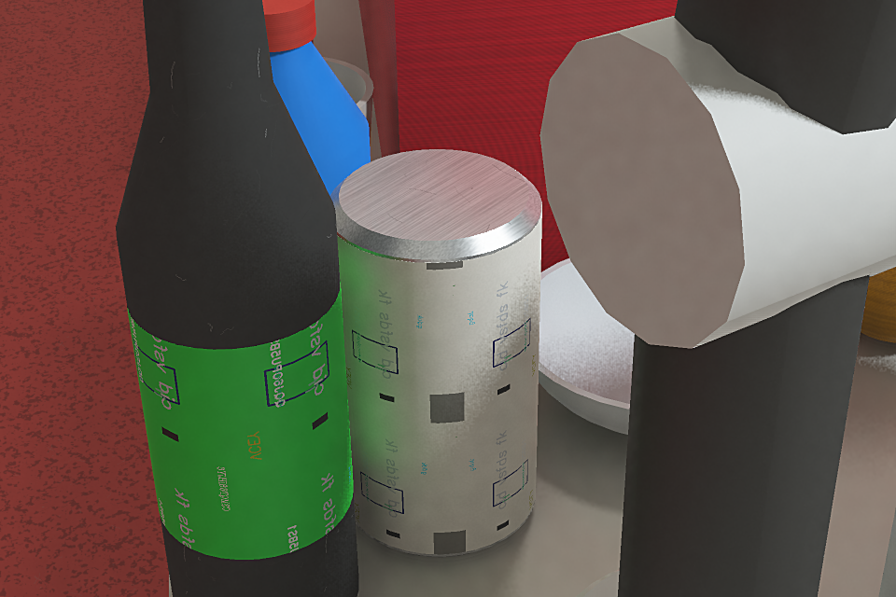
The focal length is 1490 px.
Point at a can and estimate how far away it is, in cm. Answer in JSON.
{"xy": [441, 347], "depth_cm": 44.3}
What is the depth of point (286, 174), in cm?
38.7
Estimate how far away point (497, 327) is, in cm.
44.7
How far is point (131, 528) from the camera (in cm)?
145.7
